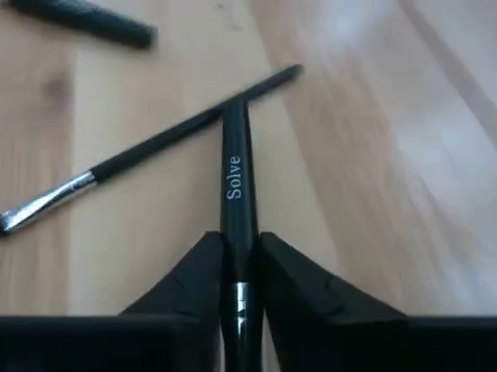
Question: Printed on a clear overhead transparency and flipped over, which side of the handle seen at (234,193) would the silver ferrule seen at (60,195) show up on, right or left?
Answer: right

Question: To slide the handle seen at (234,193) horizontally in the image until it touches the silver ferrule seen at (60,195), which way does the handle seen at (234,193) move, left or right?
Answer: left

